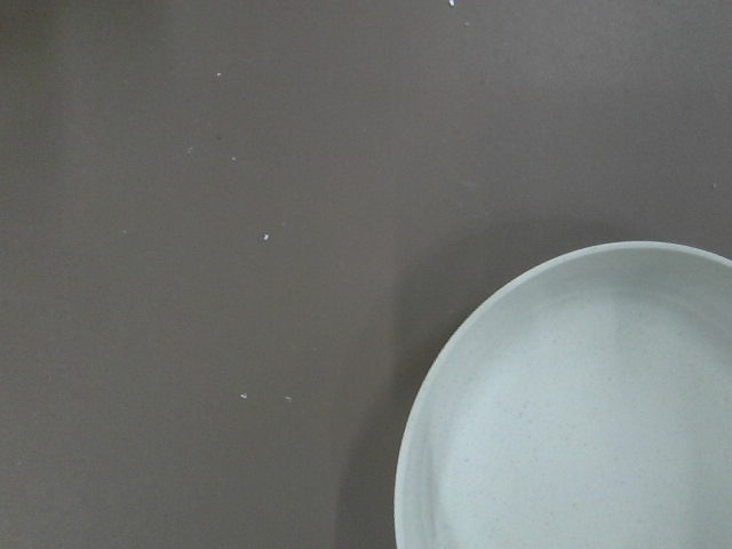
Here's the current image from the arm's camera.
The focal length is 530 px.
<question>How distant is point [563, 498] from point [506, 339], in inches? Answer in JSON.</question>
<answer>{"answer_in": 2.9}</answer>
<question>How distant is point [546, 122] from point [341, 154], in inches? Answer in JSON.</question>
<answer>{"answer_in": 3.7}</answer>
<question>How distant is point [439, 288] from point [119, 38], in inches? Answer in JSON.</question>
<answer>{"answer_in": 6.7}</answer>
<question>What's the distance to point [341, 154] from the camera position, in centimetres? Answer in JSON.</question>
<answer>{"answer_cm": 22.9}</answer>
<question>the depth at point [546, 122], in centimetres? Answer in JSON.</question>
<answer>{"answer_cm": 24.0}</answer>
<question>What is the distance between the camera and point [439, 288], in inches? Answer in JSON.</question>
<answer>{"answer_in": 9.1}</answer>
